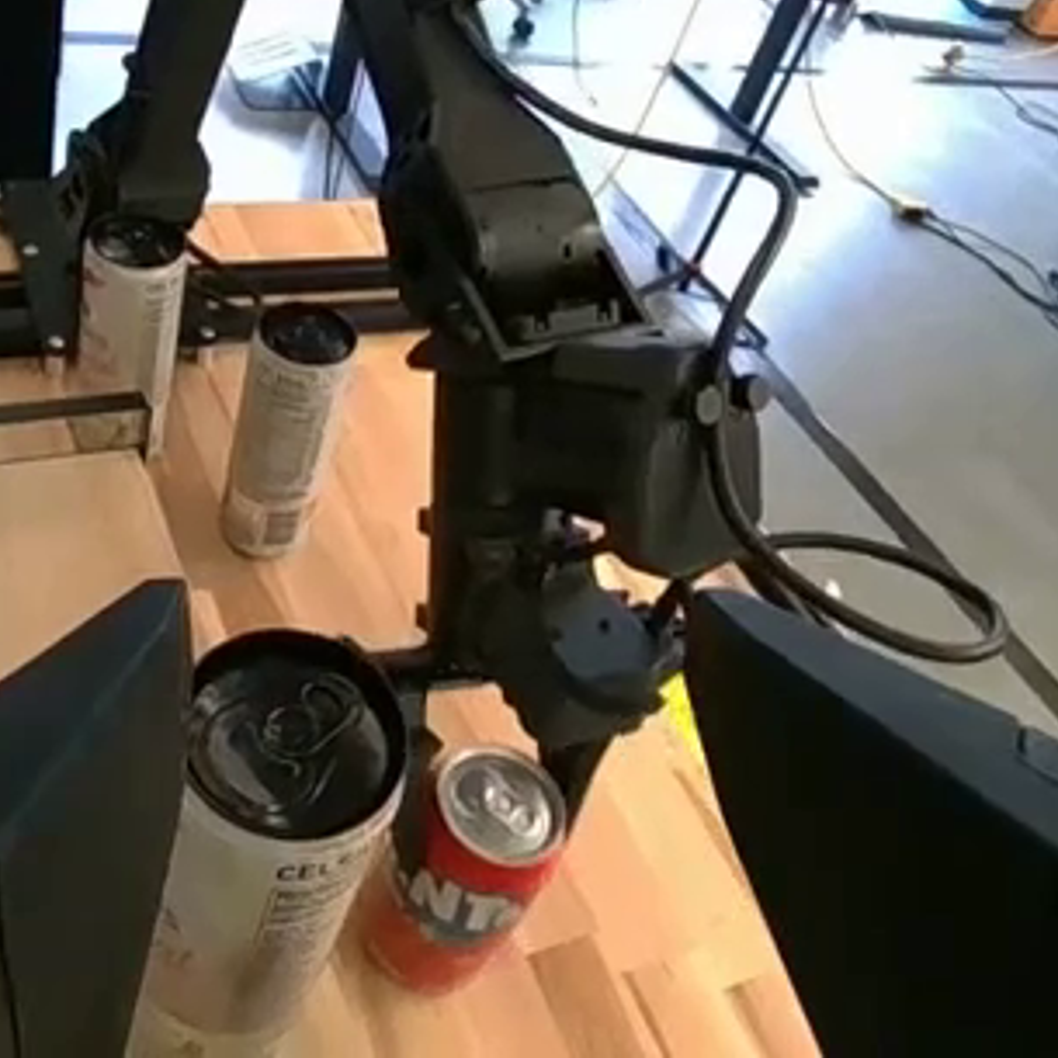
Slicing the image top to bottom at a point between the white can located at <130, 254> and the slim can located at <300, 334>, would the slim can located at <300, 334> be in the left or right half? right
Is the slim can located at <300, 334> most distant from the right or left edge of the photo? right
